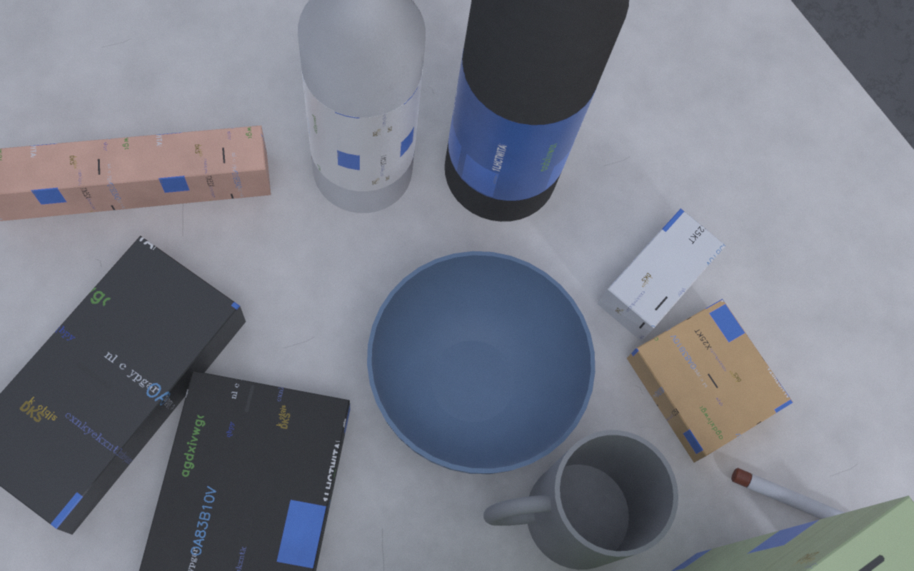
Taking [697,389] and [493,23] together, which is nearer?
[493,23]

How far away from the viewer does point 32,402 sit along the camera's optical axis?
26.37 inches

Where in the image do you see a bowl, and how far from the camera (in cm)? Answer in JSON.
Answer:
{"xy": [480, 362], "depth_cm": 74.0}

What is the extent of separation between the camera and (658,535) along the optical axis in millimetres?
601

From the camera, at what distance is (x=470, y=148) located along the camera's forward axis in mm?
698

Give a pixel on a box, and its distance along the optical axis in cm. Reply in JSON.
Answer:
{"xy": [108, 382], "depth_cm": 67.8}

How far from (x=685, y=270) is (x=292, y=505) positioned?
321 mm

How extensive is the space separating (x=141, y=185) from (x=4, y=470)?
0.212 m

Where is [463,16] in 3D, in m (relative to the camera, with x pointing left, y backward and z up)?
(-0.005, -0.839, 0.219)

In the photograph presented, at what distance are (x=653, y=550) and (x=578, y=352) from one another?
5.81 inches

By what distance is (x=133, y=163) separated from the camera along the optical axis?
0.723m

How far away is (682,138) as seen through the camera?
0.819 metres

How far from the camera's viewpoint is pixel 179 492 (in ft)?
2.189

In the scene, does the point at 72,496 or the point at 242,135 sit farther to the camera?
the point at 242,135

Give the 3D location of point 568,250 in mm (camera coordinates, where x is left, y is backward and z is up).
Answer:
(-85, -779, 27)

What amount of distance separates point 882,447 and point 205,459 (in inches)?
18.93

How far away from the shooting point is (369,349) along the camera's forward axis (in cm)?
67.3

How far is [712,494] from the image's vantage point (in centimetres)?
72.7

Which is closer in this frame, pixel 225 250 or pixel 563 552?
pixel 563 552
